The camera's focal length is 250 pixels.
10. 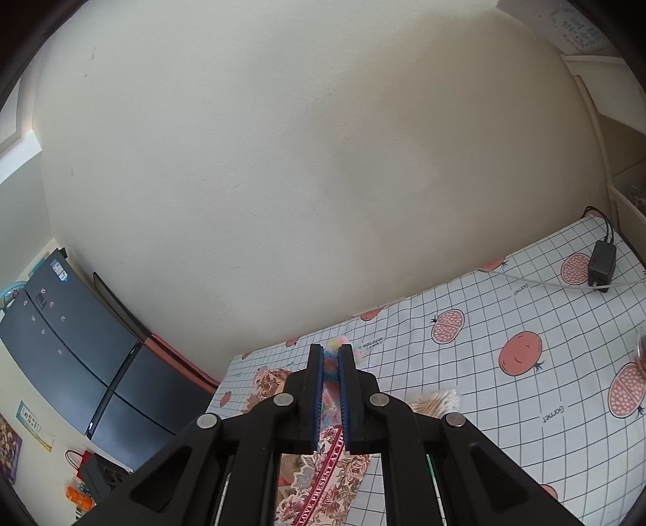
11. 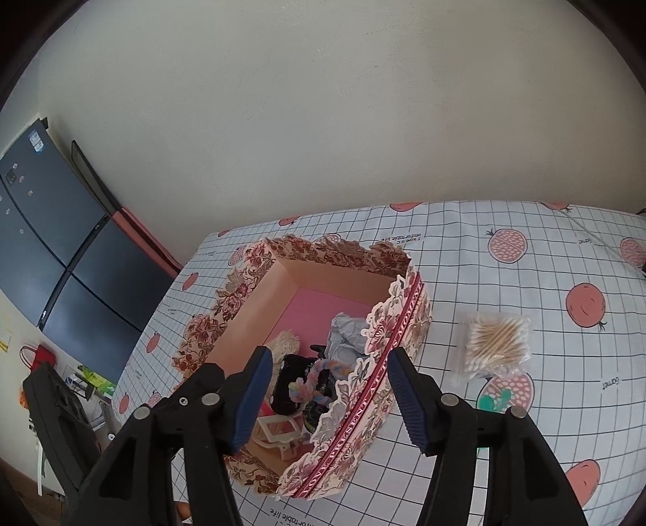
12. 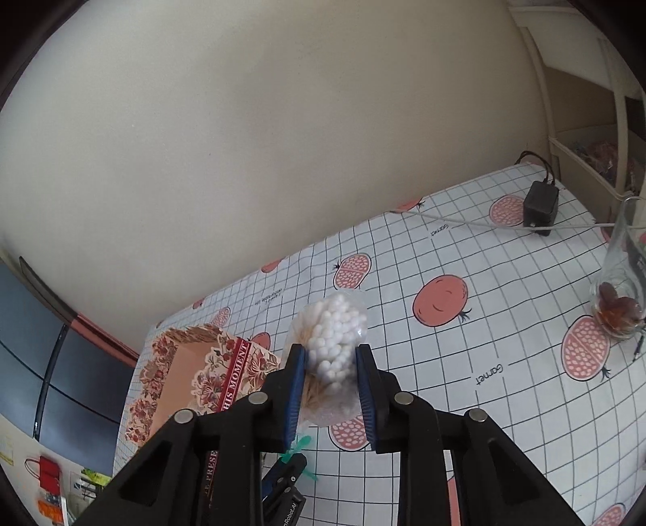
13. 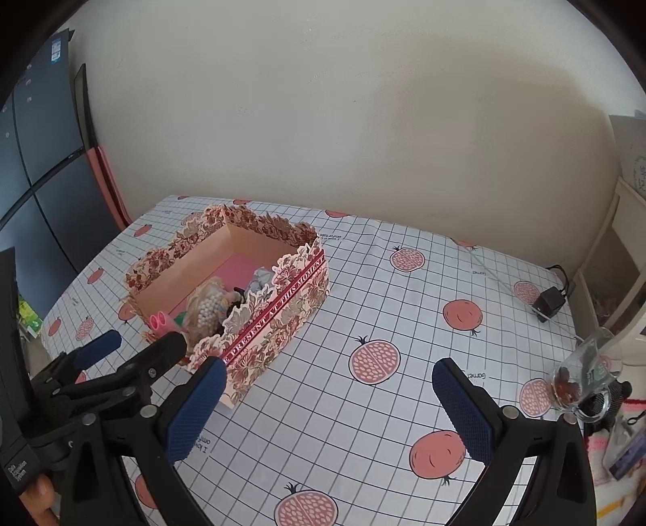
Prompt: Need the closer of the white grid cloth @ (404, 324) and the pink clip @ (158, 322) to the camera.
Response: the pink clip

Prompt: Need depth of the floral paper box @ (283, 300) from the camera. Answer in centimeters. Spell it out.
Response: twenty-nine centimetres

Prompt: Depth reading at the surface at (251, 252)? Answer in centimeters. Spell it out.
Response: forty-six centimetres

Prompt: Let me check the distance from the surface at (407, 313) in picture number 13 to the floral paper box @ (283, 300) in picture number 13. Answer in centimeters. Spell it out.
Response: nineteen centimetres

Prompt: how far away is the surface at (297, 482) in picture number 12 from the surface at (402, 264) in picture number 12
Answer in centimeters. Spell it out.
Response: thirty-one centimetres

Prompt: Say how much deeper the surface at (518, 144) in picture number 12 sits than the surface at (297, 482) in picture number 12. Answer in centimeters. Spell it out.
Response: ten centimetres

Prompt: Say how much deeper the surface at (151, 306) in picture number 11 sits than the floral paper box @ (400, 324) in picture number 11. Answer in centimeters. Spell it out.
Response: one hundred eleven centimetres

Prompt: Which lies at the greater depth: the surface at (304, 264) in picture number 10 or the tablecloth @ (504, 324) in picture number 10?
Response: the surface at (304, 264) in picture number 10

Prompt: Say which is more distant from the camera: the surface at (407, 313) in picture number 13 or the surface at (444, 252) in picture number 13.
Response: the surface at (444, 252) in picture number 13

